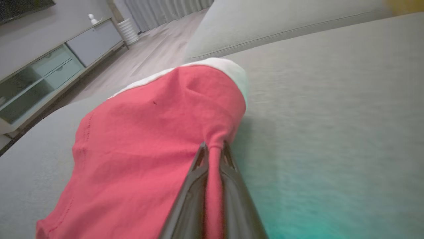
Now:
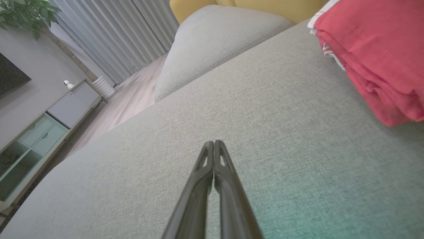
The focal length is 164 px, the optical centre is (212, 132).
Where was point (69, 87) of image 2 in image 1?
[92, 22]
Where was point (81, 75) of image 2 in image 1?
[107, 13]
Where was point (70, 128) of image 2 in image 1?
[86, 67]
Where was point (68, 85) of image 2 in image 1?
[92, 20]
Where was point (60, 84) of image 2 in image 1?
[84, 16]
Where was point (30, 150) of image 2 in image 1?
[43, 79]
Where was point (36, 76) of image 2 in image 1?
[62, 2]
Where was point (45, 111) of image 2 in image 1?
[64, 42]
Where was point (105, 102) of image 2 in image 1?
[126, 48]
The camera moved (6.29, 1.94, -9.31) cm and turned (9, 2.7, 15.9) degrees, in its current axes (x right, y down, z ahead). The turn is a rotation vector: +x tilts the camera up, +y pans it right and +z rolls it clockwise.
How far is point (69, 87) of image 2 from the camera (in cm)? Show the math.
Same point in image 1: (92, 22)
Lens distortion: too large to triangulate
Depth ≈ 241.7 cm
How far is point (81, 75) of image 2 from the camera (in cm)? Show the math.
Same point in image 1: (107, 13)
Lens distortion: too large to triangulate
Depth ≈ 279.9 cm
